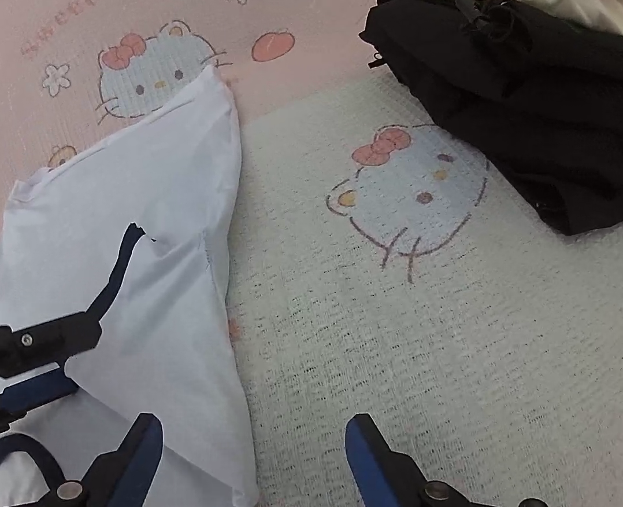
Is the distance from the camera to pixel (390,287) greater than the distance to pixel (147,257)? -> No.
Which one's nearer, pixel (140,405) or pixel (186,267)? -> pixel (140,405)
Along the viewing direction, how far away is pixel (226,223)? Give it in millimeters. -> 230
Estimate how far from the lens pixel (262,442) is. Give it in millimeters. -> 141
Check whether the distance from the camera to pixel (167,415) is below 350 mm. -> Yes.
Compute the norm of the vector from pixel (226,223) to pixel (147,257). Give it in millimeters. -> 59
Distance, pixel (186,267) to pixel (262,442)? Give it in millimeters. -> 114
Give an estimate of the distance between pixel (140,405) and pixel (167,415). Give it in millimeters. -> 19
